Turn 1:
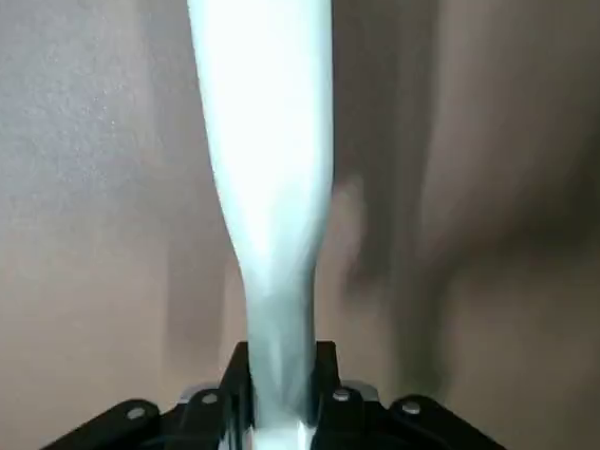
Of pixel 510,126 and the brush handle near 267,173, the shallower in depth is the brush handle near 267,173.
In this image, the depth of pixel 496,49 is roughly 16.4cm.
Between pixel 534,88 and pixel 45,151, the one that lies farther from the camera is pixel 45,151.
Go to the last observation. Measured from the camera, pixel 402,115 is 17.6cm away.
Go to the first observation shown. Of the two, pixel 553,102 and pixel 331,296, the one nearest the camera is pixel 553,102.
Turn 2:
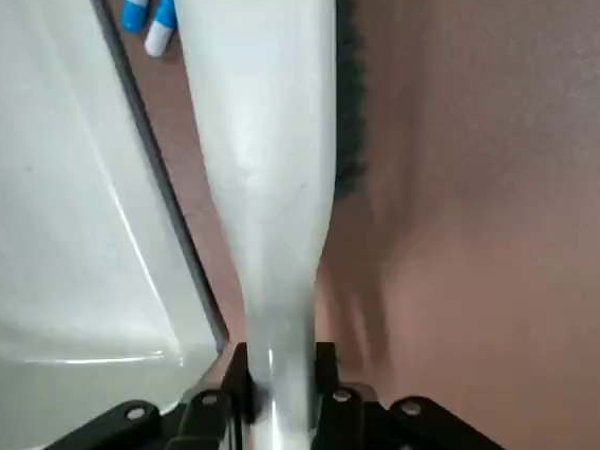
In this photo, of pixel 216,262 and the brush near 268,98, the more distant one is pixel 216,262.
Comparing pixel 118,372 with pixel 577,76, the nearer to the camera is pixel 577,76.
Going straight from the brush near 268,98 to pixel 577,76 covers 12.1cm.
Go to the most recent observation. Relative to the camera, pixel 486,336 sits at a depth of 20.0cm.
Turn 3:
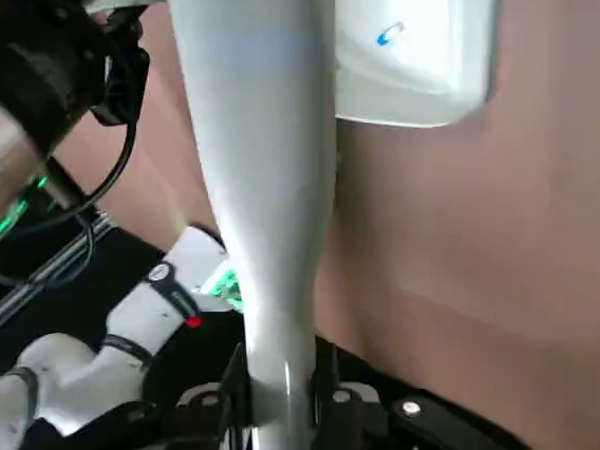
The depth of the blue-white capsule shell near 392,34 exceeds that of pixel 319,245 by 16.0cm.
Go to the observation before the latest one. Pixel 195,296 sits 19.4cm from the camera.
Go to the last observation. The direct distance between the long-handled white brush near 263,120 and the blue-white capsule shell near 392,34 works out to 22.3cm.
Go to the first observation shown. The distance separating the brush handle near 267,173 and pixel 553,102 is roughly 13.3cm.
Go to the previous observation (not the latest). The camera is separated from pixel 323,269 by 18.6cm.
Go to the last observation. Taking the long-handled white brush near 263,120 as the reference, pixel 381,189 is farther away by 30.5cm.
